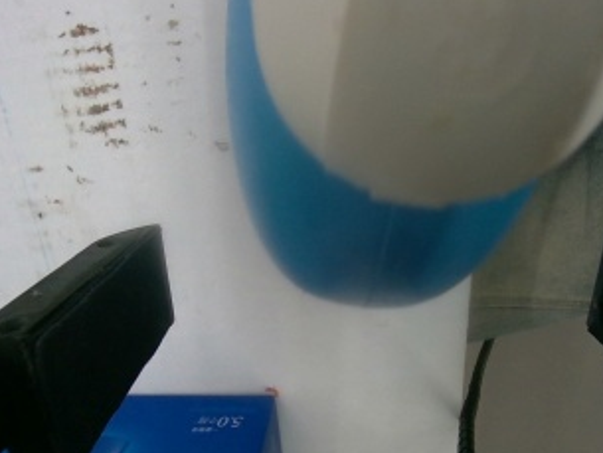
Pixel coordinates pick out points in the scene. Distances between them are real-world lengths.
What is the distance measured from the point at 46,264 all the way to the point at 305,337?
0.189m

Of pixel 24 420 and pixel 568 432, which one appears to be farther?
pixel 568 432

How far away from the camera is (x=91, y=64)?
26.8 centimetres

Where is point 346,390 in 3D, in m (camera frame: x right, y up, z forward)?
(0.035, -0.124, 0.323)

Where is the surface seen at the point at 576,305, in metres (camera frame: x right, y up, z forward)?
(0.266, -0.077, 0.393)

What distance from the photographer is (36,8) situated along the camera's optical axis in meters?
0.262

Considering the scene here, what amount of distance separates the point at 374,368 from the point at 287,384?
67 millimetres

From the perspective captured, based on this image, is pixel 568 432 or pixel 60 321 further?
pixel 568 432

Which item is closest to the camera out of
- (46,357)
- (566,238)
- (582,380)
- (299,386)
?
(46,357)

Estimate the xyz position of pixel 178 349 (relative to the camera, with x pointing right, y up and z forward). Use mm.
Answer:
(-90, -91, 325)

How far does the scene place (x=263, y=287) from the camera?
303 mm

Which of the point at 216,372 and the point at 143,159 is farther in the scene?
the point at 216,372

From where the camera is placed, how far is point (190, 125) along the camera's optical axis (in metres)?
0.273

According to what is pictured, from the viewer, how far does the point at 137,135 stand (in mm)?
279

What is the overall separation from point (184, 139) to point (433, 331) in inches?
8.39

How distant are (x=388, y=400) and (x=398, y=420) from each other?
0.020 m

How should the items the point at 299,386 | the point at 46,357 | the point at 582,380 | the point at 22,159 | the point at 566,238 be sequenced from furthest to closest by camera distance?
the point at 582,380 > the point at 566,238 > the point at 299,386 > the point at 22,159 > the point at 46,357

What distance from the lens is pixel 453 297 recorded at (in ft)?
0.952

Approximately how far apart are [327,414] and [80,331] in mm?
297

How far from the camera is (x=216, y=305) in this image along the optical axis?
311 millimetres

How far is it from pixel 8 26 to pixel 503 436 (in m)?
1.238

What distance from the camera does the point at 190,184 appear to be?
28.5cm

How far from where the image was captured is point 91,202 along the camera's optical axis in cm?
29.6
